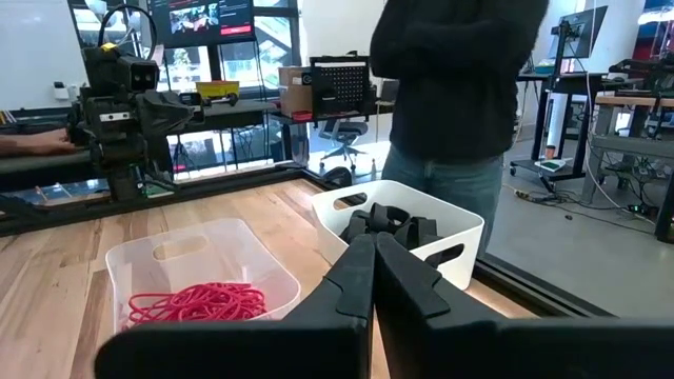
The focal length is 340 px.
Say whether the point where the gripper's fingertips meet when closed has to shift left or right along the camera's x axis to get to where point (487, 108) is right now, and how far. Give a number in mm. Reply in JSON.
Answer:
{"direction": "right", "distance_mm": 266}

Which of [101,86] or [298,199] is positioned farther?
[298,199]

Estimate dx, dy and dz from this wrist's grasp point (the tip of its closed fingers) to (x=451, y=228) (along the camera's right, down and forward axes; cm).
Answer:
(12.2, 2.9, 31.4)

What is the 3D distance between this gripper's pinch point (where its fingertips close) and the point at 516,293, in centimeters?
33.1

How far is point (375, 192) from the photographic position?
517 millimetres

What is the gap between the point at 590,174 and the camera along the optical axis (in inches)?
107.86

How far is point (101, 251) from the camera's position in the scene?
510mm

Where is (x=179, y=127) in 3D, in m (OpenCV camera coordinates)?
(-0.251, -0.096, 0.521)

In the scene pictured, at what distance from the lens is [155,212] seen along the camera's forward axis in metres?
0.657

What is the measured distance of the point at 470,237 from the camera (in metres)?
0.355

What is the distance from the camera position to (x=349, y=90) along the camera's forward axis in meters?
2.621

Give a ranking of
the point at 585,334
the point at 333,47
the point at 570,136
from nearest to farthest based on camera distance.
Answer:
the point at 585,334
the point at 333,47
the point at 570,136

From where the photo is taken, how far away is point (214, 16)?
113.0 cm

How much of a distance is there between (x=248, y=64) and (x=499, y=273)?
3.297 metres

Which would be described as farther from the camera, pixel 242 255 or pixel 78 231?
pixel 78 231

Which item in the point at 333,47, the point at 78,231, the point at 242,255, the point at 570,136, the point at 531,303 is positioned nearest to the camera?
the point at 531,303

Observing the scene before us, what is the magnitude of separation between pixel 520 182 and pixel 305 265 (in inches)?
129.38

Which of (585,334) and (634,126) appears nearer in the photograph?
(585,334)

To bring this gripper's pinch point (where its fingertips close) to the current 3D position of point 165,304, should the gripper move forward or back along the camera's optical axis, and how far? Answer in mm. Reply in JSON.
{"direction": "forward", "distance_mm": 247}

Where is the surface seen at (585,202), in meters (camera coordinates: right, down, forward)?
(1.923, 0.097, 2.710)

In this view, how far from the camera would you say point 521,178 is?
3345mm

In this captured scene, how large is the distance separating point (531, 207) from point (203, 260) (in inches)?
109.40

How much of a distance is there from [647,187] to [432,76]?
300.6cm

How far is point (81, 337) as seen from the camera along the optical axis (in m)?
0.340

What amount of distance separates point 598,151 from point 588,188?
0.309 metres

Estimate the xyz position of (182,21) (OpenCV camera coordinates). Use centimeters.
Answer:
(-55.6, -58.3, 117.4)

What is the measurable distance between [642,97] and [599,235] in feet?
3.060
